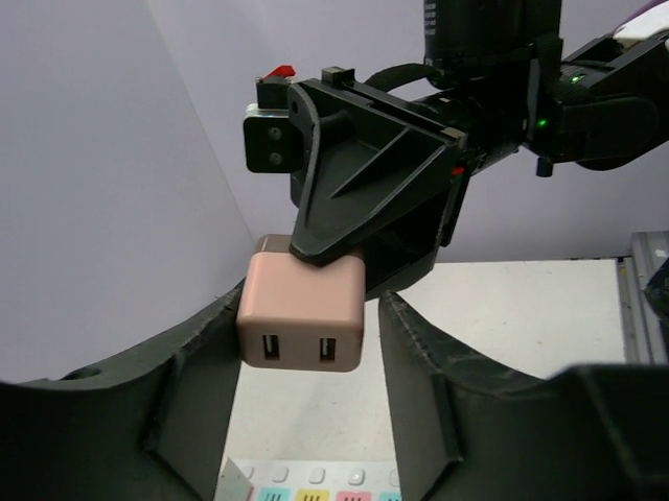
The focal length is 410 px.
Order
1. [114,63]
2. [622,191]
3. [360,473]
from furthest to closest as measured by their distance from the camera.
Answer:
[114,63], [622,191], [360,473]

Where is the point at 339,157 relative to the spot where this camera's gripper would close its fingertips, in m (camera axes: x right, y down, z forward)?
(0.011, -0.061, 0.037)

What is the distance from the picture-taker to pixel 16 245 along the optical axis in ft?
1.916

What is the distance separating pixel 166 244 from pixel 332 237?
72.3 cm

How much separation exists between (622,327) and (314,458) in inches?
15.57

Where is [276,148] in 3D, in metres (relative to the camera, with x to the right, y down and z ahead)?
(-0.034, -0.071, 0.275)

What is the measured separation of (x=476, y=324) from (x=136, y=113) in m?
0.684

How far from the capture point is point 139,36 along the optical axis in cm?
75.4

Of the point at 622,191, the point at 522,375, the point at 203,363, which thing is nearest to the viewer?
the point at 522,375

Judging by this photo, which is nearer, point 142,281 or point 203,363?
point 203,363

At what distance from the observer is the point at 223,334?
0.119m

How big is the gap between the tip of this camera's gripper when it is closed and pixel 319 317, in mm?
23

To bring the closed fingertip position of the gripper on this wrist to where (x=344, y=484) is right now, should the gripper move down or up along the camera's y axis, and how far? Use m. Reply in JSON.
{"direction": "down", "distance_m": 0.206}

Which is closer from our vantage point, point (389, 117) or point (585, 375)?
point (585, 375)

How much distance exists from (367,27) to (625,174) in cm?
43.4

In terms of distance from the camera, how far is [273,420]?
21.10 inches

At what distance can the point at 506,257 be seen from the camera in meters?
0.716

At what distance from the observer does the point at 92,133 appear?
679 mm

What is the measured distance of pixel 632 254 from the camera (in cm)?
59.4

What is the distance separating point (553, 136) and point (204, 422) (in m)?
0.238

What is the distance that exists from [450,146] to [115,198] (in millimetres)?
690

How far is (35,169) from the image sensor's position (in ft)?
1.991

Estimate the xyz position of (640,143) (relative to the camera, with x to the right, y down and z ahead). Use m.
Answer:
(0.180, -0.064, 0.233)

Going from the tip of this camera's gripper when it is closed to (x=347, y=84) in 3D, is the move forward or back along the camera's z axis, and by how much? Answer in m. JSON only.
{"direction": "forward", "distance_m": 0.065}

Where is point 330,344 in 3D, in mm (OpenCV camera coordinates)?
(1, 29, 130)

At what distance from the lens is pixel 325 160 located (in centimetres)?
18.4
